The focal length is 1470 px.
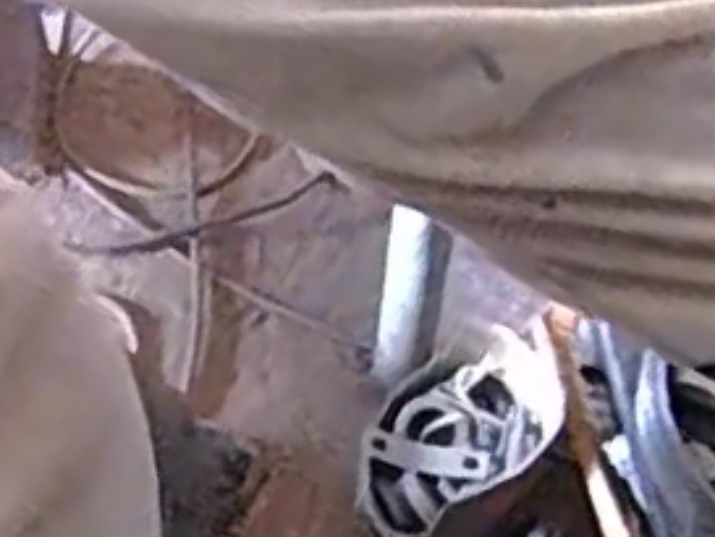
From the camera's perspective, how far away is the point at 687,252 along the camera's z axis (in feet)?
0.866

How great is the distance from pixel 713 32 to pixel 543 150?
3.5cm

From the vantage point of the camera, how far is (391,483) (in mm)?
1256

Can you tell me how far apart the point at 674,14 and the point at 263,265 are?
3.855 ft

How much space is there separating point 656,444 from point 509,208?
126 millimetres

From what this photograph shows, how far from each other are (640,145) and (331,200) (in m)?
1.168

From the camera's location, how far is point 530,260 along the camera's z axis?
0.939 feet

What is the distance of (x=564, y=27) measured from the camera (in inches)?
9.65

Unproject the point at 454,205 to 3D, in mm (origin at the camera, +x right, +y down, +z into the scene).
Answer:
(18, -12, 283)

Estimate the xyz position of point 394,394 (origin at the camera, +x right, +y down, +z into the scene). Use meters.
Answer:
(0.031, 0.109, 1.291)

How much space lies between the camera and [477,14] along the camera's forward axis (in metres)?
0.247

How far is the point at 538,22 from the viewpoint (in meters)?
0.246

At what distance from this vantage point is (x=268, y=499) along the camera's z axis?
4.335 ft

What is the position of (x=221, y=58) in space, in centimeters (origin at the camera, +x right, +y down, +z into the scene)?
(-2.6, -4.0, 27.5)

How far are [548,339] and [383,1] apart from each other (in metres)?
1.005

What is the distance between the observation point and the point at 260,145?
4.811 feet

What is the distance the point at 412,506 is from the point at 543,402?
141mm

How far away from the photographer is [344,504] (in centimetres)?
129.8
